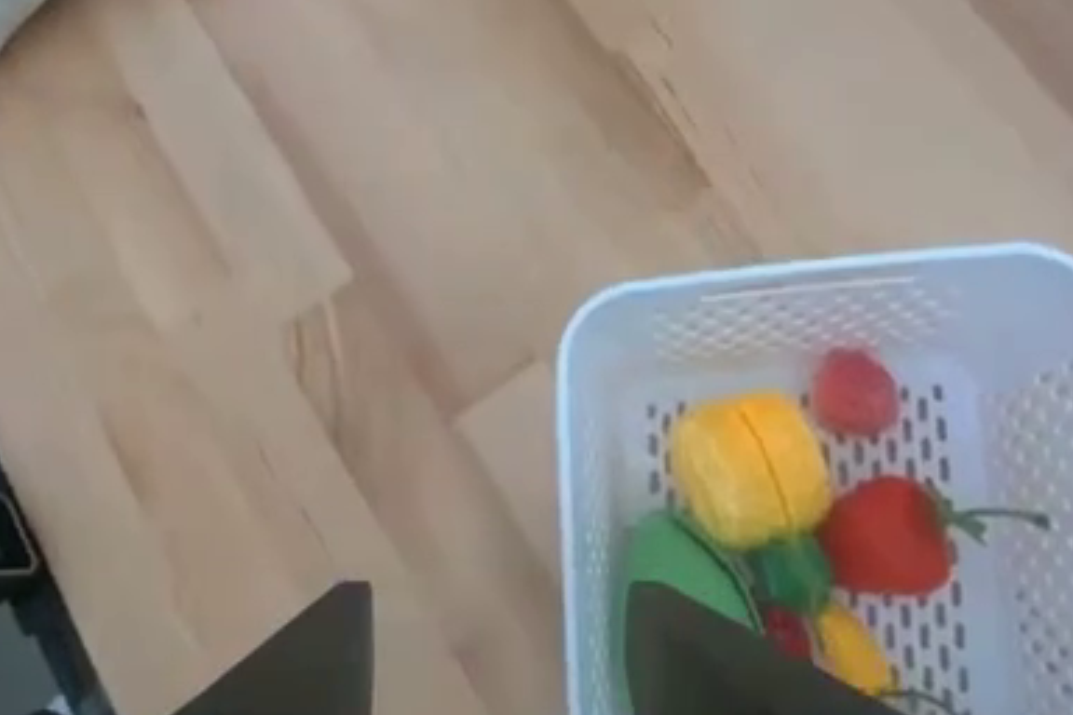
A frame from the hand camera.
To grasp the yellow pepper at <747, 459>, the gripper must open about 47 millimetres.
As far as I can tell, the yellow pepper at <747, 459> is 295 millimetres from the camera.
